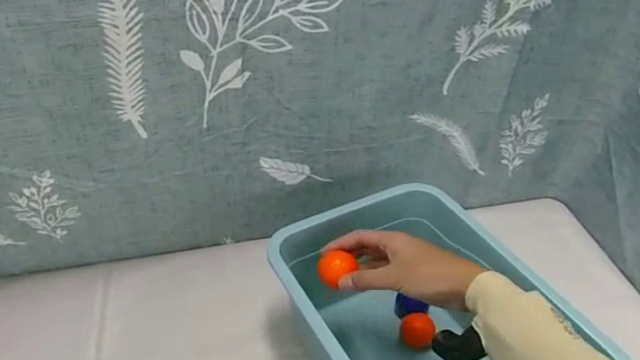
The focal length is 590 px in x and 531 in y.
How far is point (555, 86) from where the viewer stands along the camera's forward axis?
0.778m

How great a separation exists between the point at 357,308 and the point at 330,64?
1.147ft

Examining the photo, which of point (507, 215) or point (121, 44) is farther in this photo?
point (507, 215)

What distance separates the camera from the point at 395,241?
0.595m

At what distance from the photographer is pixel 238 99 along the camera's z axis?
0.651m

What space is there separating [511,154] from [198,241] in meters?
0.464

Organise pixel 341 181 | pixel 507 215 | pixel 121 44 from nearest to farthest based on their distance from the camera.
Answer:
1. pixel 121 44
2. pixel 341 181
3. pixel 507 215

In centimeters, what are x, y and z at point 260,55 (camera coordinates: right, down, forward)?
(-6.3, -14.9, 61.8)

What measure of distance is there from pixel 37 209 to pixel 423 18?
506 millimetres

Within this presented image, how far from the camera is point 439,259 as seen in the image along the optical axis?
22.60 inches

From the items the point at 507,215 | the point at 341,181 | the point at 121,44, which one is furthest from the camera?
the point at 507,215

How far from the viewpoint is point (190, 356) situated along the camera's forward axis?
0.731 metres

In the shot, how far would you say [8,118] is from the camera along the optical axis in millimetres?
570

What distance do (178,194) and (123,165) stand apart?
0.094 meters

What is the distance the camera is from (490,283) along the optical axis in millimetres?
521

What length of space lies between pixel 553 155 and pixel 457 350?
45.1 cm

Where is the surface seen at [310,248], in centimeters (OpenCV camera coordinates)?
(-1.2, 8.6, 68.4)

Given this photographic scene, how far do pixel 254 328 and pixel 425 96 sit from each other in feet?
1.271

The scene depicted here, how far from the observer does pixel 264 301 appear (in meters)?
0.789

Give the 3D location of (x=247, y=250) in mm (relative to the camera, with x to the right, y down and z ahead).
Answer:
(-109, 116, 883)

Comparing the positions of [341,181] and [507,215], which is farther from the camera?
[507,215]

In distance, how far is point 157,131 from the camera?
25.25 inches
